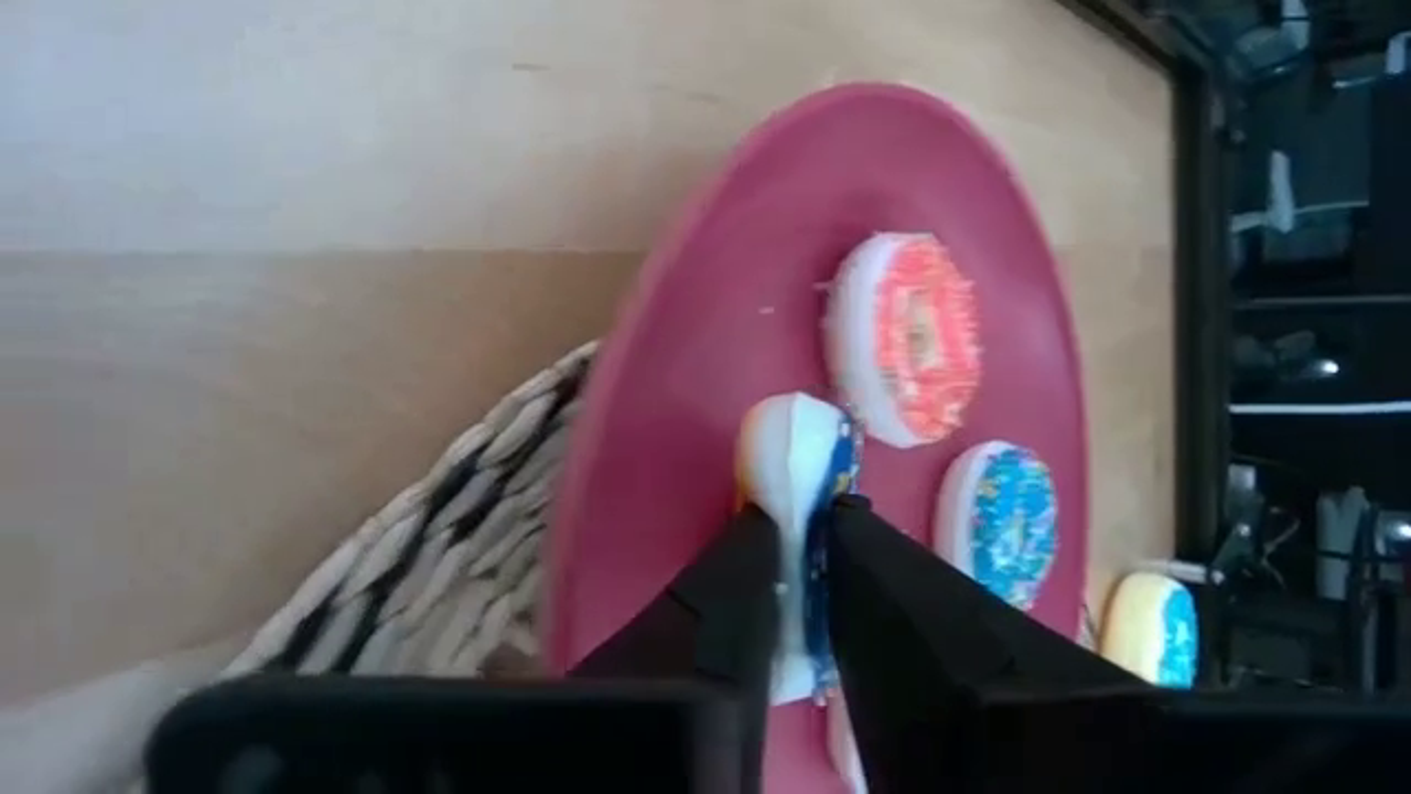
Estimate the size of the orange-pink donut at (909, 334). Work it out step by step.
True span ≈ 4.7 cm
Edge pixels: (892, 232), (912, 447)
Apparent span = √((912 - 892)² + (447 - 232)²) = 216 px
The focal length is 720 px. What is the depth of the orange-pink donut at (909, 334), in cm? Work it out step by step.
Depth = focal length · true span / apparent span = 720 · 4.7 / 216 = 15.7 cm
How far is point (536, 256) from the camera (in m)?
0.116
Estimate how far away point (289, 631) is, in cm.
8.7
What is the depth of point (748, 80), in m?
0.152
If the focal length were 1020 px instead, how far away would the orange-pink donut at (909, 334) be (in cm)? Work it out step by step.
Depth = focal length · true span / apparent span = 1020 · 4.7 / 216 = 22.2 cm
